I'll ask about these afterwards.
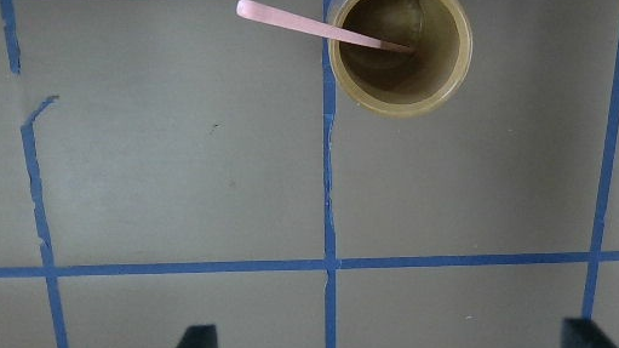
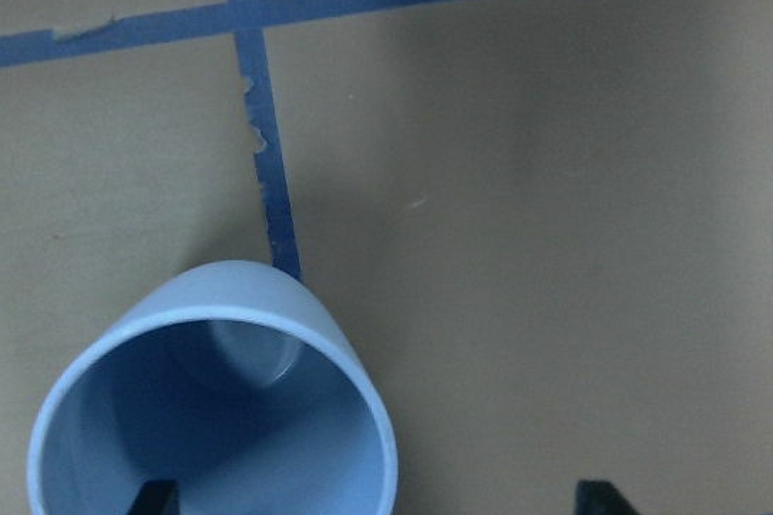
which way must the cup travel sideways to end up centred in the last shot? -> right
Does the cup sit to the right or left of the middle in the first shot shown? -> right
